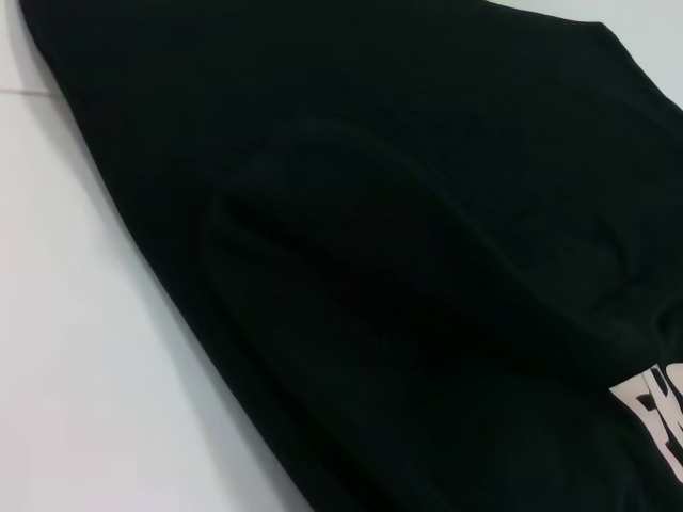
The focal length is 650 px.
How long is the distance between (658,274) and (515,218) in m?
0.088

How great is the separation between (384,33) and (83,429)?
0.961 feet

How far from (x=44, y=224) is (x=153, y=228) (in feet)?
0.128

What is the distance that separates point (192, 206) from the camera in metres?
0.269

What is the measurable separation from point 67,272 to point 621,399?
0.761ft

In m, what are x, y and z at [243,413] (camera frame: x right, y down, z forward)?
(-0.031, 0.052, 0.223)

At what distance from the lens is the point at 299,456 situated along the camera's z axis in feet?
0.725

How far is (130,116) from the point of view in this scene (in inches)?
11.49

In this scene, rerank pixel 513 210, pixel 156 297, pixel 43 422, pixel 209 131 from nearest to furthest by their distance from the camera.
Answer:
1. pixel 43 422
2. pixel 156 297
3. pixel 209 131
4. pixel 513 210

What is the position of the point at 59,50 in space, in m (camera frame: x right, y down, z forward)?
(-0.127, -0.097, 0.304)

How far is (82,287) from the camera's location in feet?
0.756

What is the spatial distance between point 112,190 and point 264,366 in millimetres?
97

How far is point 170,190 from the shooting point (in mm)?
271

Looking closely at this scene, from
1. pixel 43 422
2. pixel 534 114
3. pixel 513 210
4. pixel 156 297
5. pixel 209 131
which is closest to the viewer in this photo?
pixel 43 422

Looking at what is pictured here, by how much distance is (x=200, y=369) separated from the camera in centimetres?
22.7

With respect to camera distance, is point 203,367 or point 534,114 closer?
point 203,367

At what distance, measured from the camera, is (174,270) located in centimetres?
25.0

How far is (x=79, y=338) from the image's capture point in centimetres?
21.7

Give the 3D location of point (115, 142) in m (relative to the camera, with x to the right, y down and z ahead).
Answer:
(-0.093, -0.051, 0.281)

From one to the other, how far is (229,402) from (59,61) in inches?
7.23

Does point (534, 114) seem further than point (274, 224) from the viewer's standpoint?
Yes

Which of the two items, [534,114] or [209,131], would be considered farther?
[534,114]

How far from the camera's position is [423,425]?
24.3 centimetres
